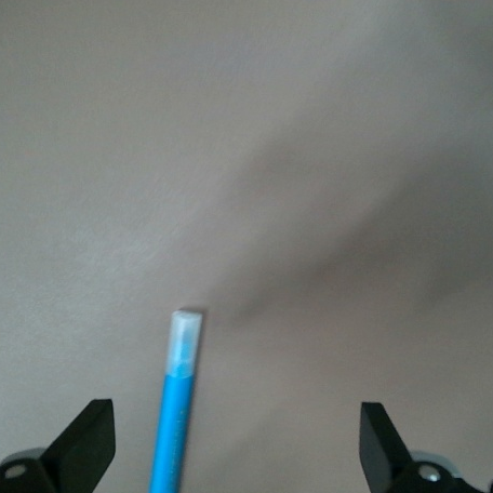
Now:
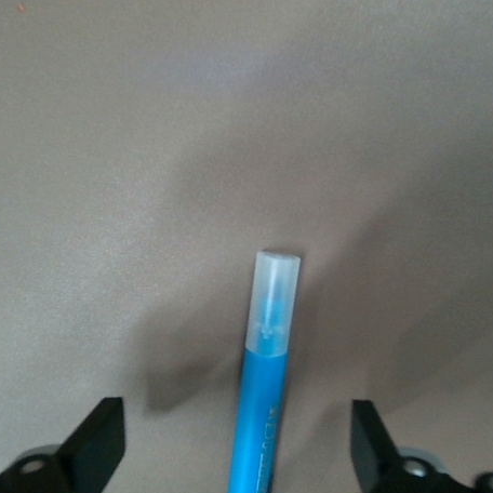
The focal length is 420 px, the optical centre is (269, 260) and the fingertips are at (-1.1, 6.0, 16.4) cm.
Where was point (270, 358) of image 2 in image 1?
[181, 379]
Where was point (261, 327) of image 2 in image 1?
[174, 359]
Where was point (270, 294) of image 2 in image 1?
[180, 340]
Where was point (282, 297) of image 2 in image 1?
[188, 341]
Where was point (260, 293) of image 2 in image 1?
[174, 339]
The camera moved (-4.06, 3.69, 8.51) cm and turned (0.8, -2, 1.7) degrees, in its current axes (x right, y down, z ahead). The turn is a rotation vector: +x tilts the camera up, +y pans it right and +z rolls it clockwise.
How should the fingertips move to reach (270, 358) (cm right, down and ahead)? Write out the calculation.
Same point in image 1: (181, 379)
Lens distortion: small
Without the rotation = (181, 379) rotated by (-0.8, 2, -1.7) degrees = (200, 387)
Parallax in x = 200 - 270 = -70 px
Pixels from centre = 200 - 269 = -69 px
Depth = (focal length * move right - pixels from centre * move ahead) / parallax = (420 * (-4.06) - (-69) * 8.51) / (-70) = (-1705.2 - (-587.19)) / (-70) = -1118.01 / (-70) = 16.0 cm
Right of the camera = (x - centre x) * depth / focal length = (270 - 269) * 16.0 / 420 = 0.0 cm
Down from the camera = (y - centre y) * depth / focal length = (358 - 260) * 16.0 / 420 = 3.7 cm
From the fingertips = (right, down, depth) - fingertips = (0.0, 3.7, 16.0) - (-1.1, 6.0, 16.4) = (1.1, -2.3, -0.4) cm
Between the fingers? no
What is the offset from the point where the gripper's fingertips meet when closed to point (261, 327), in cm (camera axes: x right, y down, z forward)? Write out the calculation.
Same point in image 1: (174, 359)
Lens distortion: small
Without the rotation = (174, 359) rotated by (-0.8, 2, -1.7) degrees = (192, 367)
Parallax in x = 192 - 261 = -69 px
Pixels from centre = 192 - 269 = -77 px
Depth = (focal length * move right - pixels from centre * move ahead) / parallax = (420 * (-4.06) - (-77) * 8.51) / (-69) = (-1705.2 - (-655.27)) / (-69) = -1049.93 / (-69) = 15.2 cm
Right of the camera = (x - centre x) * depth / focal length = (261 - 269) * 15.2 / 420 = -0.3 cm
Down from the camera = (y - centre y) * depth / focal length = (327 - 260) * 15.2 / 420 = 2.4 cm
From the fingertips = (right, down, depth) - fingertips = (-0.3, 2.4, 15.2) - (-1.1, 6.0, 16.4) = (0.8, -3.6, -1.2) cm
Between the fingers? no
